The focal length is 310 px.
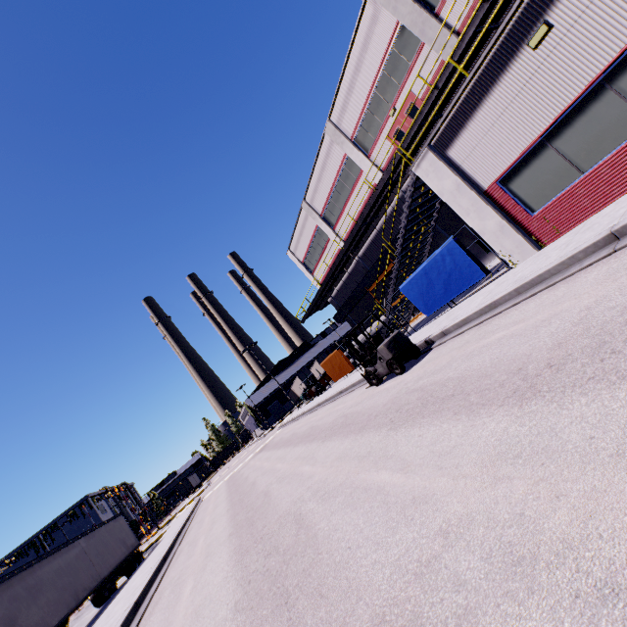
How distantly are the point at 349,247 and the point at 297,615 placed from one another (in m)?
24.3

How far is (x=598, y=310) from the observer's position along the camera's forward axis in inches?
163

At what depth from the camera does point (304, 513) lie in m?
5.85

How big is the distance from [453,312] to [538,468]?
9.98 meters

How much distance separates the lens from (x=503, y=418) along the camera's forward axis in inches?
142

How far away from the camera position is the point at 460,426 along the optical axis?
420 centimetres

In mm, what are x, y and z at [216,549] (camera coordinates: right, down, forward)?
(-2721, 6576, 8750)

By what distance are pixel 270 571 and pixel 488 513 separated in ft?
12.4

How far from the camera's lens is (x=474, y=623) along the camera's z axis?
1.91 m

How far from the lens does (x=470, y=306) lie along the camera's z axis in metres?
10.0

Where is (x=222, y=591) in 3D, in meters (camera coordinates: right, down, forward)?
(-1.60, 4.91, 5.55)

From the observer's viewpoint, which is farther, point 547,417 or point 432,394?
point 432,394

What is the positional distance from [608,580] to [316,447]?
960cm

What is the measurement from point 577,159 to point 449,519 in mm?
9739

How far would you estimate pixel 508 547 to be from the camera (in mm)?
2170

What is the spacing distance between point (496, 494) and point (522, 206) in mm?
9740

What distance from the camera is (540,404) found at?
3314 millimetres

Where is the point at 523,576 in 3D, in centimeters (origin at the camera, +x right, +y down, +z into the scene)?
(129, 162, 193)

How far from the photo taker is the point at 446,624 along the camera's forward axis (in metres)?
2.03

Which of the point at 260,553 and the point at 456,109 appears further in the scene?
the point at 456,109

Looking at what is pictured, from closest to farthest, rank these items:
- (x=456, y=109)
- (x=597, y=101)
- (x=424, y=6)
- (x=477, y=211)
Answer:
(x=597, y=101), (x=456, y=109), (x=477, y=211), (x=424, y=6)

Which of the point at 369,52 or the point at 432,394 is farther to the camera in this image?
the point at 369,52

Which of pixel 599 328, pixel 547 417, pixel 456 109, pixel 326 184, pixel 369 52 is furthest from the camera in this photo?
pixel 326 184
